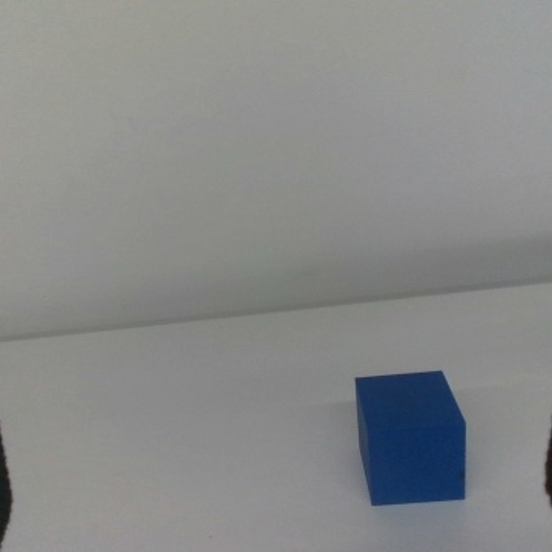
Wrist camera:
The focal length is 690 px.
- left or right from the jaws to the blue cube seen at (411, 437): right
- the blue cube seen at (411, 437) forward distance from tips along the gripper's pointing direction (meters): 0.20
